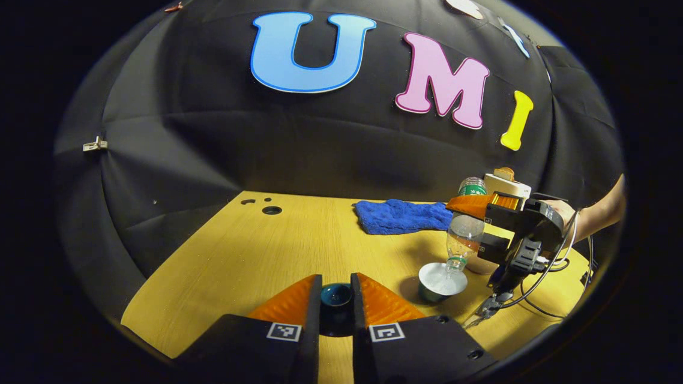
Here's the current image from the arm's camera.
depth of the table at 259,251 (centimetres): 31.8
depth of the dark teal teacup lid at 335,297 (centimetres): 11.3
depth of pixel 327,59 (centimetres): 36.7
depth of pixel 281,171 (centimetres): 56.0
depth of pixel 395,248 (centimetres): 39.0
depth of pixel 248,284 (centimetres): 23.1
